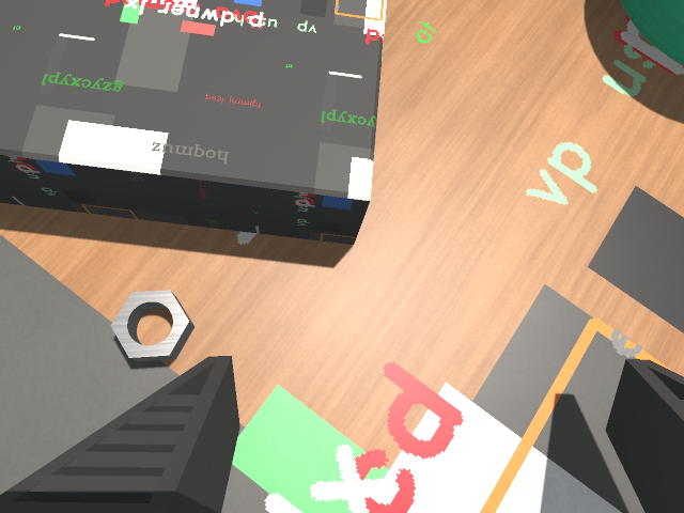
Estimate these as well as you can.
In this picture, how far from the camera is the spot at (314, 431) in cm? Reply in plain English. -> About 10.6 cm.
Looking at this photo, would you say the box located at (193, 111) is nearer to the camera than the spot at (681, 74)? Return a boolean. -> true
What depth would a depth sensor at the camera report for the nut located at (135, 314) in cm? Reply in plain English. -> I'd estimate 10.5 cm.
Depth estimate for the spot at (314, 359), please. In cm, please. Reply in plain English. -> I'd estimate 11.1 cm.
Please report the distance between the lens and the spot at (525, 296). In cm, please. Reply in plain English. -> It's 11.9 cm away.
